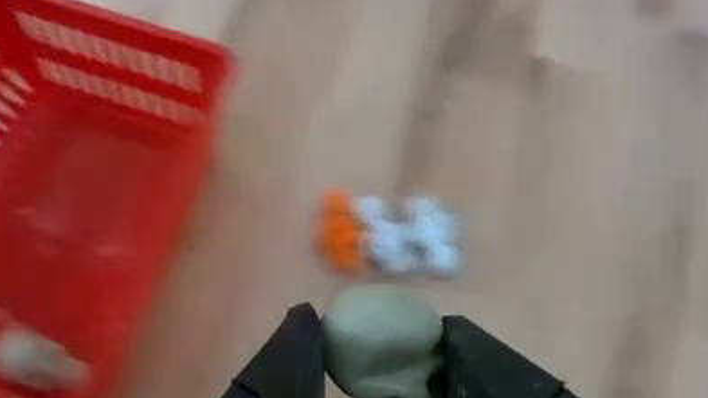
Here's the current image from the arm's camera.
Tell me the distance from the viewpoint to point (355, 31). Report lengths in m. It's about 0.293 m away.
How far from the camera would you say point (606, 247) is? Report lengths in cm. Around 26.1 cm.
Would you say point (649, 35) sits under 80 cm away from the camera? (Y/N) Y
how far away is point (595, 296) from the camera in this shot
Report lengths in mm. Somewhere near 252 mm.
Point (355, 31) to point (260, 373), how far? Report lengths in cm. Just about 24.0 cm.
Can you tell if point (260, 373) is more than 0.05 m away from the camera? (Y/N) Y
